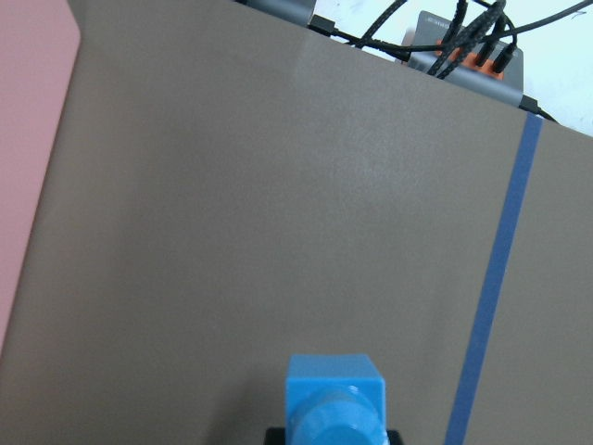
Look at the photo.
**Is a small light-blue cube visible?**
yes

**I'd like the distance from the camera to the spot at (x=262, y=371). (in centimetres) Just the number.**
20.9

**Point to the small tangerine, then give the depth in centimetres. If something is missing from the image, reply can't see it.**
can't see it

